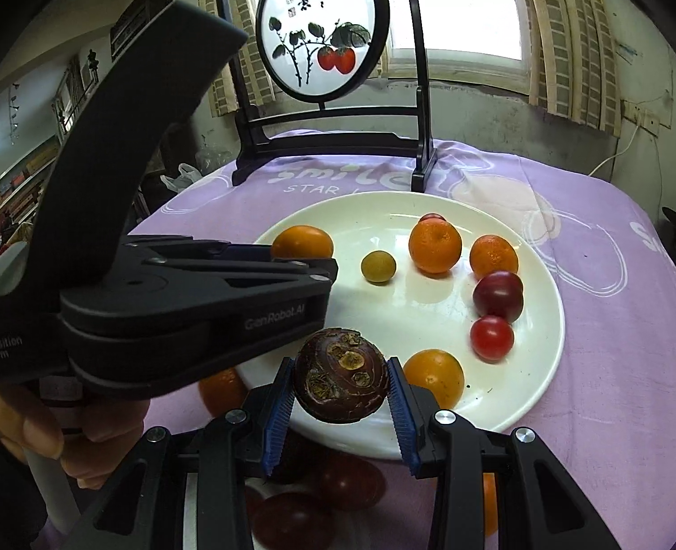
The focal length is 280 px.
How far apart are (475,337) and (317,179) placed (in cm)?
33.2

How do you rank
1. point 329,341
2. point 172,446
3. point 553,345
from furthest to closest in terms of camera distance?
point 553,345 > point 329,341 > point 172,446

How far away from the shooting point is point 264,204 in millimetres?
377

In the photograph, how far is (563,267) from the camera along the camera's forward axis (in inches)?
8.04

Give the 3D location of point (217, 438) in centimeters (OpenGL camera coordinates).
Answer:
(-3.4, -4.4, -6.1)

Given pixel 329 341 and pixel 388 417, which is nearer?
pixel 329 341

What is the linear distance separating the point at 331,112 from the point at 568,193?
1.307 ft

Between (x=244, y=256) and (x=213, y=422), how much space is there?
0.333ft

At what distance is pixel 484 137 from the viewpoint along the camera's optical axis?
0.811 metres

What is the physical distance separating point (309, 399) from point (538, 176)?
0.465m

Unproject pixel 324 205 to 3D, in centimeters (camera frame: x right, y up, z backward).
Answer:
(-1.4, 7.2, -28.0)

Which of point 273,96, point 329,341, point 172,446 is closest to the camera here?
point 172,446

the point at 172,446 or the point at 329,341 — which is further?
the point at 329,341

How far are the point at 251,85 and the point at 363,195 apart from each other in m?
1.042

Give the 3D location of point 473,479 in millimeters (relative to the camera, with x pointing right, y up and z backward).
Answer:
(32, -47, -46)

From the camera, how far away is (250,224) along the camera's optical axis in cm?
34.2

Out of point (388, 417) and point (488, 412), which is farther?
point (388, 417)

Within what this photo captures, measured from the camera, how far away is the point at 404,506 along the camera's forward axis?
10.5cm

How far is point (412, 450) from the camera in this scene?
0.065 m

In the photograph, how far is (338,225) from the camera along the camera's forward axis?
28.0 cm

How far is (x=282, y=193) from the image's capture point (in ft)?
1.275

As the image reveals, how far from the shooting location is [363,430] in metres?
0.128

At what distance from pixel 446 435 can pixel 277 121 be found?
1.734 ft
